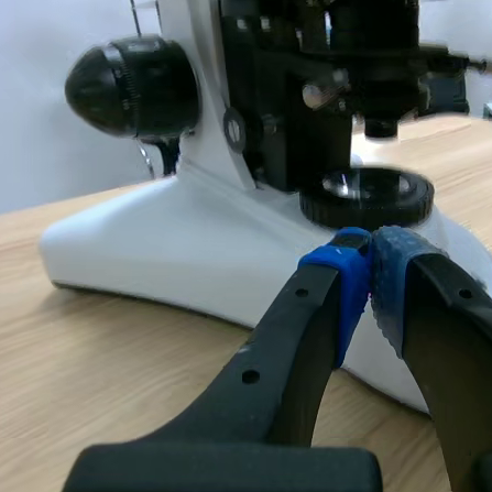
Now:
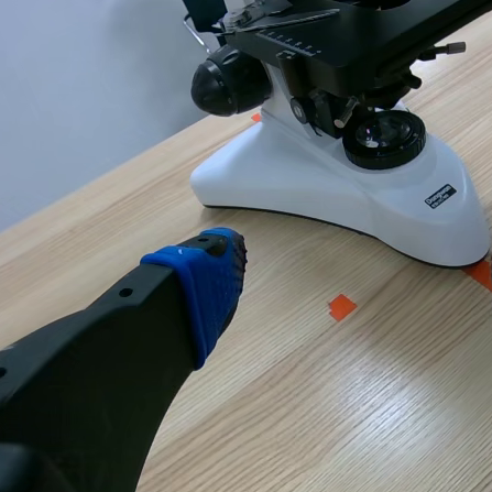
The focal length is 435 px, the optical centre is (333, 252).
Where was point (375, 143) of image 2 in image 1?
[354, 194]
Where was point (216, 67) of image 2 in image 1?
[118, 55]
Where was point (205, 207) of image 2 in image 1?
[56, 287]
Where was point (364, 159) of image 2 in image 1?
[336, 208]
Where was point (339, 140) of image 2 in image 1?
[293, 195]
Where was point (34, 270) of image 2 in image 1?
out of view
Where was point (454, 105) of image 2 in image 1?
hidden
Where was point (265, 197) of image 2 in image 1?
[155, 276]
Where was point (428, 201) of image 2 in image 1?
hidden
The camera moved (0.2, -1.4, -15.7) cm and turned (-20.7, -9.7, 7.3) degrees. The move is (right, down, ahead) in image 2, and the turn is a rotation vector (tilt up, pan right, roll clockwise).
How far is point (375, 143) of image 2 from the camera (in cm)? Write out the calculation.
Match in image 1: (354, 194)
Lens distortion: small
Without the rotation = (354, 194) rotated by (20.7, 9.7, -7.3) degrees = (417, 6)
Disparity in y = 6 - 143 = -137 px
Pixels from centre = 6 - 252 = -246 px
Depth = (focal length * move down - pixels from centre * move ahead) / disparity = (435 * (-1.4) - (-246) * (-15.7)) / (-137) = (-609 - 3862.2) / (-137) = -4471.2 / (-137) = 32.6 cm
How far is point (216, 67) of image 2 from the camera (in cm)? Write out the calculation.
Match in image 1: (118, 55)
Lens distortion: small
Without the rotation = (118, 55) rotated by (20.7, 9.7, -7.3) degrees = (125, -120)
Disparity in y = -120 - 67 = -187 px
Pixels from centre = -120 - 252 = -372 px
Depth = (focal length * move down - pixels from centre * move ahead) / disparity = (435 * (-1.4) - (-372) * (-15.7)) / (-187) = (-609 - 5840.4) / (-187) = -6449.4 / (-187) = 34.5 cm
